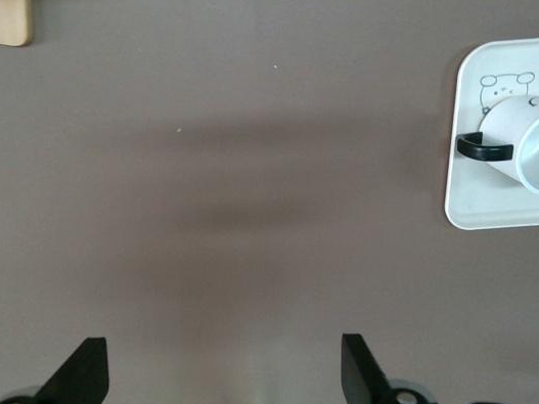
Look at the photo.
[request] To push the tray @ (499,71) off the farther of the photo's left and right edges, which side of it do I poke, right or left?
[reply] Right.
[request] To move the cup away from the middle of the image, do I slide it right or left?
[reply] Right.
